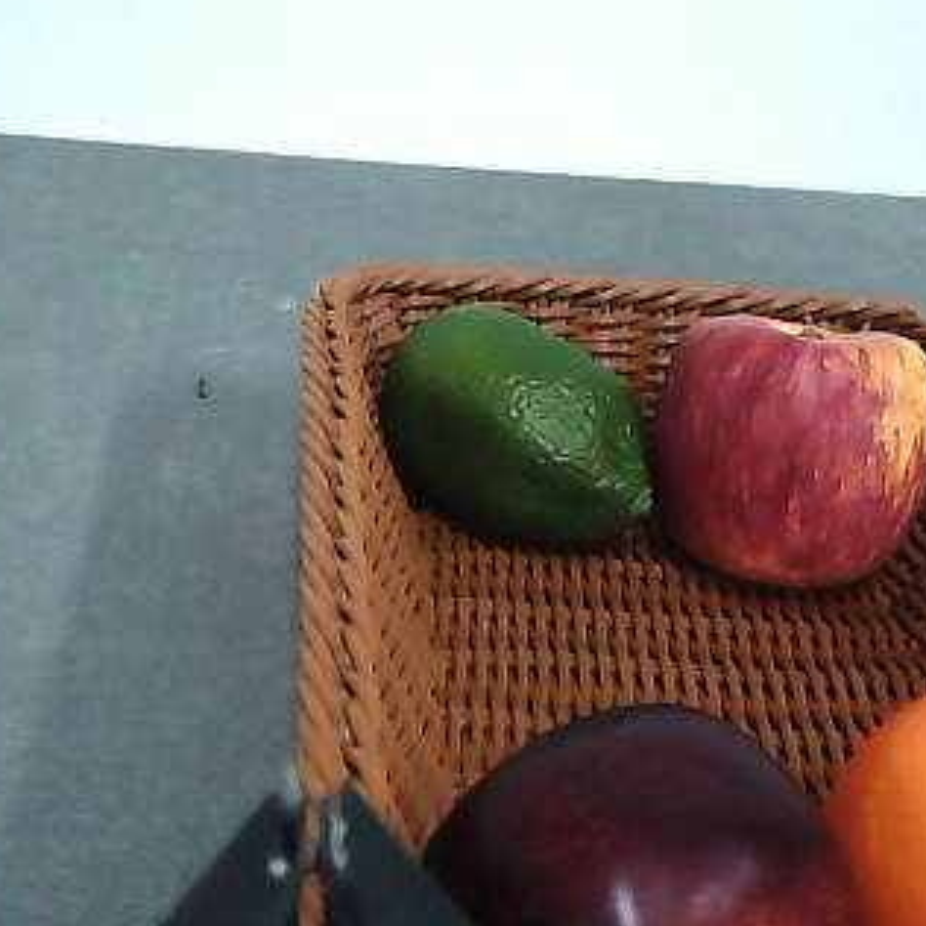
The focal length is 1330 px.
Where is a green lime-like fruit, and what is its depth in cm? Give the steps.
Position in the image: (517, 423)
Edge pixels: (392, 359), (648, 513)
Apparent size = sqrt((648 - 392)^2 + (513 - 359)^2) = 299 px
Actual size ≈ 8.3 cm
Distance from the camera = focal length * actual size / apparent size = 1330 * 8.3 / 299 = 36.9 cm
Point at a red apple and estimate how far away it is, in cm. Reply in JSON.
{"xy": [792, 446], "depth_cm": 33.0}
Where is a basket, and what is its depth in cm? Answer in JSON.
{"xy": [449, 602], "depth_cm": 35.0}
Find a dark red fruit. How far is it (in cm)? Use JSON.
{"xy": [654, 880], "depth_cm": 19.9}
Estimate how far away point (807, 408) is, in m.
0.329
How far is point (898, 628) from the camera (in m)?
0.357
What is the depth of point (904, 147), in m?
0.711
